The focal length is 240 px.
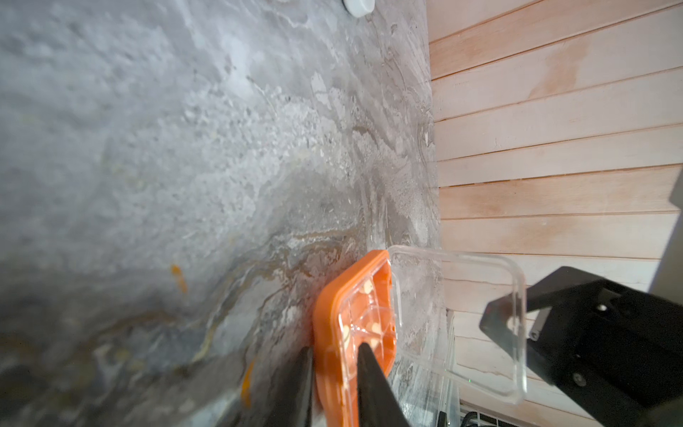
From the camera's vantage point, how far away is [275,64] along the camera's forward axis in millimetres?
88

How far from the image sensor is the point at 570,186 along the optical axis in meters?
0.399

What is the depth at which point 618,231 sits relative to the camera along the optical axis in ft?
1.276

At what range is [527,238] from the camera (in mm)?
452

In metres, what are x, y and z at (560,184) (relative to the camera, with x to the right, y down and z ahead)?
(0.381, -0.054, 0.404)

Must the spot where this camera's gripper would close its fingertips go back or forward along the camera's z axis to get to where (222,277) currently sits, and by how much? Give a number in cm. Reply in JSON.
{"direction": "back", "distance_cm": 2.6}

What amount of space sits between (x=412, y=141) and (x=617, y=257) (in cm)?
43.9

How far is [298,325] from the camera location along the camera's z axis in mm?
97

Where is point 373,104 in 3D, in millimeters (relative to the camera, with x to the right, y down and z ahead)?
(26, -75, 167)

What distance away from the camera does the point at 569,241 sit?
16.69 inches

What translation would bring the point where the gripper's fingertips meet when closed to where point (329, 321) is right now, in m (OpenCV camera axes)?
(-0.002, -0.012, 0.001)

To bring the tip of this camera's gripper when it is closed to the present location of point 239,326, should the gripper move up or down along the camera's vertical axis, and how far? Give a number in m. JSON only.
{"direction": "up", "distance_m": 0.019}

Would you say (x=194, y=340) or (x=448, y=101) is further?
(x=448, y=101)

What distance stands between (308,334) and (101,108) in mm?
94

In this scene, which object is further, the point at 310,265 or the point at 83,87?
the point at 310,265

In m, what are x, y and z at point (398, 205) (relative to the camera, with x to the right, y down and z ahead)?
(0.057, -0.011, 0.216)

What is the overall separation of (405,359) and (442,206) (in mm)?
353

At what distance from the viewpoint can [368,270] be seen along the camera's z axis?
12.3 cm

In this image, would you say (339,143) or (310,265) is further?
(339,143)

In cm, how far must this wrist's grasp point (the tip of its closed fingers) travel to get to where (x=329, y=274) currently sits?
3.3

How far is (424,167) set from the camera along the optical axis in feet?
1.020

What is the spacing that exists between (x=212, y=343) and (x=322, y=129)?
9.0cm

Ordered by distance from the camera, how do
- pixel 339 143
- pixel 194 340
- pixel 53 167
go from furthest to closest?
pixel 339 143
pixel 194 340
pixel 53 167

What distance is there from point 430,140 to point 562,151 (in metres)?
0.235

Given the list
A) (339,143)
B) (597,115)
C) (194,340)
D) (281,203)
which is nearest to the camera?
(194,340)

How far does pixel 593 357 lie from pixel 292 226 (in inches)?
7.42

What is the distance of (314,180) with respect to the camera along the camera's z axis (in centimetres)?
10.7
